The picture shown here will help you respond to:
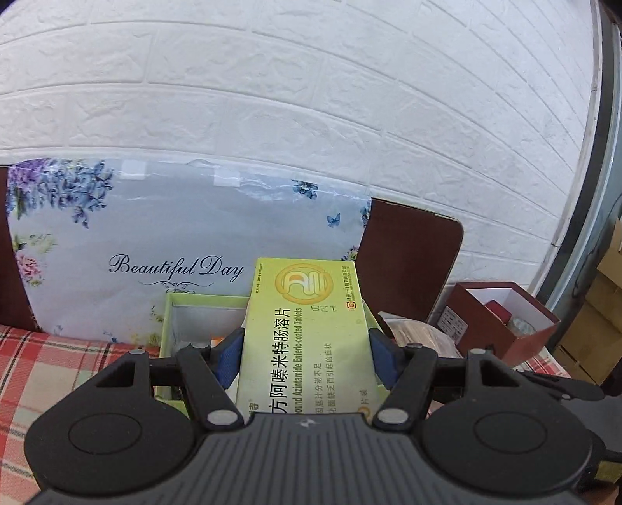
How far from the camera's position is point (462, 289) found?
19.79 inches

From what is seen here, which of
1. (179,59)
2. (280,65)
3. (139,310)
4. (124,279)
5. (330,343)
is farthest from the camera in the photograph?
(139,310)

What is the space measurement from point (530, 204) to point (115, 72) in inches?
30.93

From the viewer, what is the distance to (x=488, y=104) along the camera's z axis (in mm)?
357

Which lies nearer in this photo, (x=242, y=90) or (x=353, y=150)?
(x=242, y=90)

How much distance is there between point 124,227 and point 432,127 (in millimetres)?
424

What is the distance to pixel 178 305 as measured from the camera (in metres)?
0.343

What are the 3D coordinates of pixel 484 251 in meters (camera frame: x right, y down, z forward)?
(0.375, -0.024, 0.527)

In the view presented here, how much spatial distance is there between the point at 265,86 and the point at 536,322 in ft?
2.474

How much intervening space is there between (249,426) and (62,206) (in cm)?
33.6

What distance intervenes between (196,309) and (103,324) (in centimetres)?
14.7

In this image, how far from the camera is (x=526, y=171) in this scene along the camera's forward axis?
1.501 feet

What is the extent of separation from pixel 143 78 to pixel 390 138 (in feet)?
1.023

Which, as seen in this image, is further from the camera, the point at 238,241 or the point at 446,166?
the point at 446,166

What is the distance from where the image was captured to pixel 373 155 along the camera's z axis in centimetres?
35.5

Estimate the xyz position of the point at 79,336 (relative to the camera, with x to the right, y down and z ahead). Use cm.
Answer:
(-33.8, 10.9, 32.2)

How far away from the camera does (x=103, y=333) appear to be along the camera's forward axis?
33.4 cm

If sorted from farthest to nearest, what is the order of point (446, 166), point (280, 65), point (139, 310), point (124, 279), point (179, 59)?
point (446, 166) → point (139, 310) → point (124, 279) → point (280, 65) → point (179, 59)

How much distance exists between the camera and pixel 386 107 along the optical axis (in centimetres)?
32.4

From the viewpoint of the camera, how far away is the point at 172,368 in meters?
0.089

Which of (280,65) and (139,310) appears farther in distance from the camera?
(139,310)

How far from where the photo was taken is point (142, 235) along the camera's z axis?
290mm

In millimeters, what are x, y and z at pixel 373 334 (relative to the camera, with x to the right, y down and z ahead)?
(33, 36, 140)
